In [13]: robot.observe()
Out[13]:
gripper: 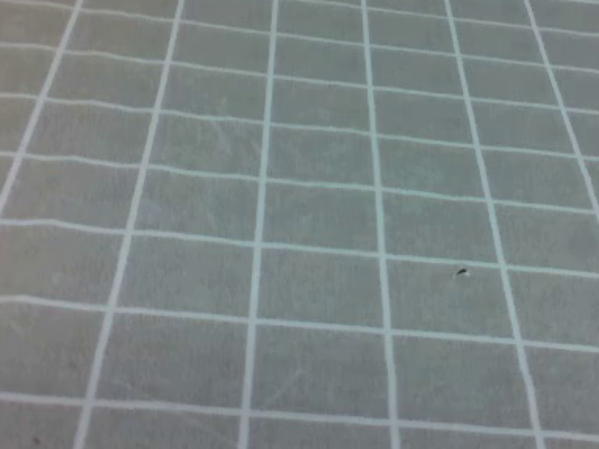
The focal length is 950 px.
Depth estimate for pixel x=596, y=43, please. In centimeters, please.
53.3 centimetres
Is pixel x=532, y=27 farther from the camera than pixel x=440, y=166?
yes
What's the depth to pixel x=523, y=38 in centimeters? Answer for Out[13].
52.7 centimetres
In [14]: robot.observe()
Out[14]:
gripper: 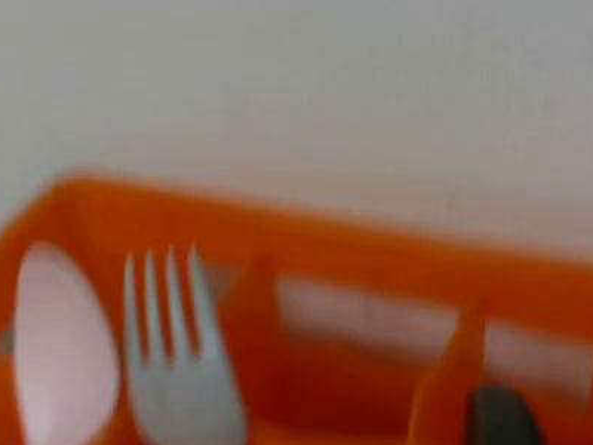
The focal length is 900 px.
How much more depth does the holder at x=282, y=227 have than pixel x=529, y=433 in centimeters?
17.3 centimetres
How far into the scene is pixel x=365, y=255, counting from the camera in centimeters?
26.4 centimetres
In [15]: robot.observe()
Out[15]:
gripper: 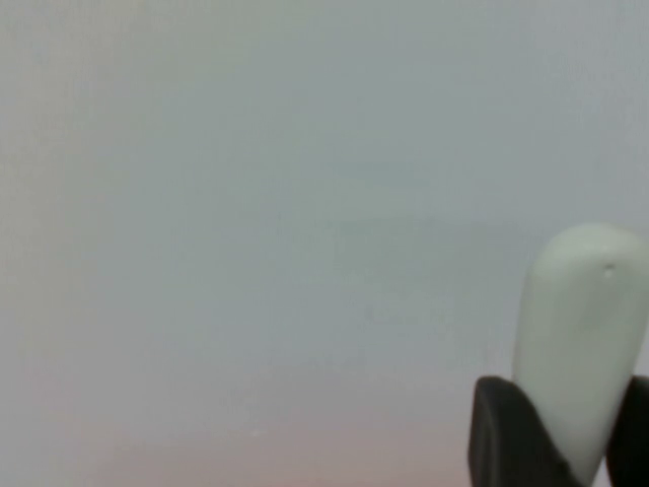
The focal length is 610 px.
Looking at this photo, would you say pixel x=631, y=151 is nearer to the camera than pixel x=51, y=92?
yes
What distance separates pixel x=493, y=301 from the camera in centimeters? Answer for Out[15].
26.4 centimetres
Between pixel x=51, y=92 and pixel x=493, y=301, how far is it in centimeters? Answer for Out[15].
23.8 centimetres
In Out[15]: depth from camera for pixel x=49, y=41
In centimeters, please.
30.5 centimetres
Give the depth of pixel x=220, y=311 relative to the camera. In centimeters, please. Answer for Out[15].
31.6 centimetres
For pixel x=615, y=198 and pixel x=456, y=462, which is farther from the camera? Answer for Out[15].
pixel x=456, y=462
